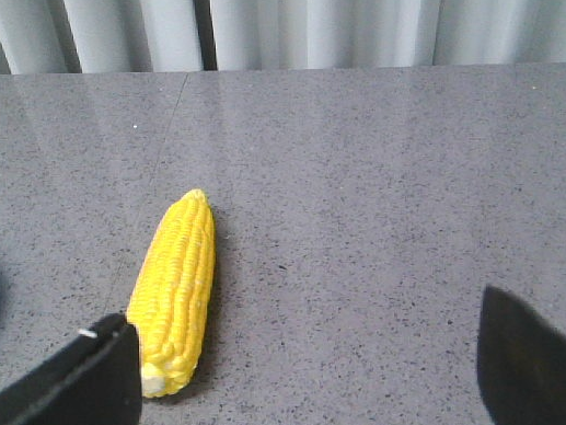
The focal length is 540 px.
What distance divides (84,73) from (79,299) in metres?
0.396

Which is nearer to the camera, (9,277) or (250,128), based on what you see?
(9,277)

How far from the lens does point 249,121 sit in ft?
1.929

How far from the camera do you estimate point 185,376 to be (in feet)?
1.018

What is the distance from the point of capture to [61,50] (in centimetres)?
71.3

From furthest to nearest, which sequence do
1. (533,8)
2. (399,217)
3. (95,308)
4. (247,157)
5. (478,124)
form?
(533,8) → (478,124) → (247,157) → (399,217) → (95,308)

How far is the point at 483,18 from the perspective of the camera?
671 mm

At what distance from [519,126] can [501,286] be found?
24.6cm

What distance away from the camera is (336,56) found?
2.276ft

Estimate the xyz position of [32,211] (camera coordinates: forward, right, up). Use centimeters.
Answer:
(47.3, -21.4, 0.1)

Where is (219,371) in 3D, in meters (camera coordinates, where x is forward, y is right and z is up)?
(0.340, -0.039, -0.099)

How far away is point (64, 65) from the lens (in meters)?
0.724

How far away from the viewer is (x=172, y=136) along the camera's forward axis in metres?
0.567

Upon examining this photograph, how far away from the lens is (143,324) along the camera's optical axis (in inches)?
12.14

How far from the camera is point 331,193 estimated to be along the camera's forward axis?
48.2 centimetres

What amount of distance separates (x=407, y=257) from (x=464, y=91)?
306mm

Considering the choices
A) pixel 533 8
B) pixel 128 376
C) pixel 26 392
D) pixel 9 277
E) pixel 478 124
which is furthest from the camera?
pixel 533 8

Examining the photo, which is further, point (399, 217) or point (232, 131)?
point (232, 131)

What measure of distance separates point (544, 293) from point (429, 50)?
0.412 meters

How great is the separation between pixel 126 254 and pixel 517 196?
334mm

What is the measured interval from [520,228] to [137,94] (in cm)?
44.7

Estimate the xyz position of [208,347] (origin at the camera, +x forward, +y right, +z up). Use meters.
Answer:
(0.354, -0.048, -0.087)
